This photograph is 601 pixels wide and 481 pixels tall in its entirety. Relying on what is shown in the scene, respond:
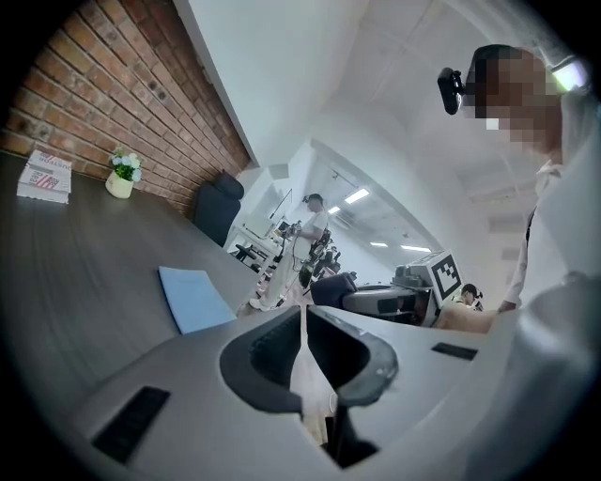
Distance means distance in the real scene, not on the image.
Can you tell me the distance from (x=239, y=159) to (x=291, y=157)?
1.733 feet

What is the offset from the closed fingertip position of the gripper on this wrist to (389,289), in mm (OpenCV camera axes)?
(126, 27, 83)

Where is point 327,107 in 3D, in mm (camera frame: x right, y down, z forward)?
(333, -1758, 1495)

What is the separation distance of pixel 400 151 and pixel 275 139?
1661 mm

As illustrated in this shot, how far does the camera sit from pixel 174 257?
0.360 metres

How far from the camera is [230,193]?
3.686 ft

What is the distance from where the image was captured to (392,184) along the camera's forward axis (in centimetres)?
157.1

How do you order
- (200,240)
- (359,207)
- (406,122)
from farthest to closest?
(359,207), (406,122), (200,240)

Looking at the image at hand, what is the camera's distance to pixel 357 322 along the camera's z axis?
75 millimetres

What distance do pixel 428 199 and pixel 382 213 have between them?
7.773 feet

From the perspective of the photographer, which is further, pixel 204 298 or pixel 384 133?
pixel 384 133

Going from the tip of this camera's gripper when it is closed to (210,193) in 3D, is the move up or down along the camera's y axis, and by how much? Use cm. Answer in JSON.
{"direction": "up", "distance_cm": 38.7}

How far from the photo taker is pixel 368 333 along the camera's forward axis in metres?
0.062

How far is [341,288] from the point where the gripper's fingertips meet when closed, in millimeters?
89

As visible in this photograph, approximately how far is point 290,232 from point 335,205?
3.693 meters

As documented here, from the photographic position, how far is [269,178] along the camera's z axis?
5.442 ft

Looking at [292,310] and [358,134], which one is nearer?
[292,310]

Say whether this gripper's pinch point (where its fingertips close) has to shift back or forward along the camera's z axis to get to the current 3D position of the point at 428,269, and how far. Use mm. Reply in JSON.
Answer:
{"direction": "forward", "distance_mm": 41}

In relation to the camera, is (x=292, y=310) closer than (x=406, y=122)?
Yes

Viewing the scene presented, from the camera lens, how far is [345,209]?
5.014 m

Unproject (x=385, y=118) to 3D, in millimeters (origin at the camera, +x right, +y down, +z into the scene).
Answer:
(1192, -1716, 1505)

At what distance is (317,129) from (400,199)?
137.2 centimetres

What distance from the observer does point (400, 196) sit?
5.201 ft

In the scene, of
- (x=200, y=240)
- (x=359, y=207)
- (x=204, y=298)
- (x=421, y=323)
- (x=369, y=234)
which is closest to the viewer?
(x=421, y=323)

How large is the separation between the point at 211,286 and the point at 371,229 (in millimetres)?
5415

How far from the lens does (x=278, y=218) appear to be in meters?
2.845

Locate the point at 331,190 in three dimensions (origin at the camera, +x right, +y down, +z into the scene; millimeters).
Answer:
(938, -1524, 4339)
